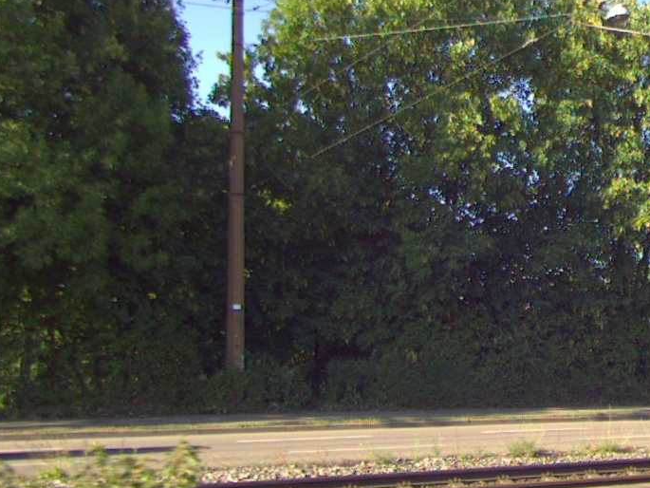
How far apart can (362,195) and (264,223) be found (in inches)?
120

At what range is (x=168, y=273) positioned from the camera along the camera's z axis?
27150 mm

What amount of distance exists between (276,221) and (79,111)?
7.21 m

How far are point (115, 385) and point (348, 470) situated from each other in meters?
16.1

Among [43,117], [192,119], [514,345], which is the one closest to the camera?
[43,117]

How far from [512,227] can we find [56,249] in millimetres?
14851

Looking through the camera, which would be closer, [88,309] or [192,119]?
[88,309]

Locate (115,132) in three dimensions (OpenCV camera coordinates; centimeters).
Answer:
(-492, -253, 2488)

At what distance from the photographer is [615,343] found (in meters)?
30.9

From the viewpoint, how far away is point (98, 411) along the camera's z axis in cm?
2425

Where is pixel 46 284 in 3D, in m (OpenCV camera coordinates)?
(-6.74, 1.05, 25.50)

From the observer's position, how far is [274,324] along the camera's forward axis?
99.5 ft

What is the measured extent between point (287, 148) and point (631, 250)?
12.5m

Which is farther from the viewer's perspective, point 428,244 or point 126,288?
point 428,244

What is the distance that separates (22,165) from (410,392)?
38.8 feet

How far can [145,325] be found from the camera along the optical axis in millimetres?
25977

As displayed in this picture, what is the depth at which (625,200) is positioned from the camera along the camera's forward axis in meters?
30.0

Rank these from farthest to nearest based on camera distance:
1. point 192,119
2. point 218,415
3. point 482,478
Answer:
point 192,119
point 218,415
point 482,478

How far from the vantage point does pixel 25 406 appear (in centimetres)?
1550

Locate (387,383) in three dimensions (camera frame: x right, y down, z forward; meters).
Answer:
(1.84, 3.95, 27.89)

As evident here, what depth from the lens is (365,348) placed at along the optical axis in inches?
1194

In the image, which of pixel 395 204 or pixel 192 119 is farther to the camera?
pixel 395 204

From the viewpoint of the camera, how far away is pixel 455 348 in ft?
94.5
